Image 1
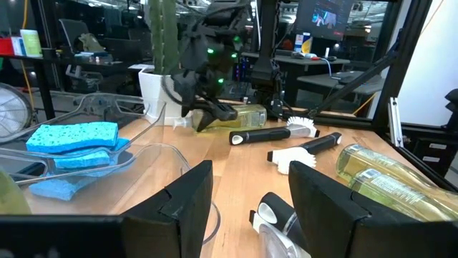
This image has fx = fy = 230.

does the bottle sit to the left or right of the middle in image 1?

Right.

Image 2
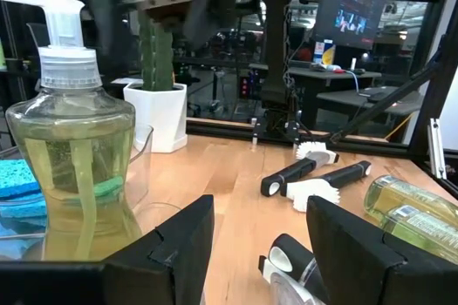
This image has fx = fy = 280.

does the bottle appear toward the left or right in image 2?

Left.

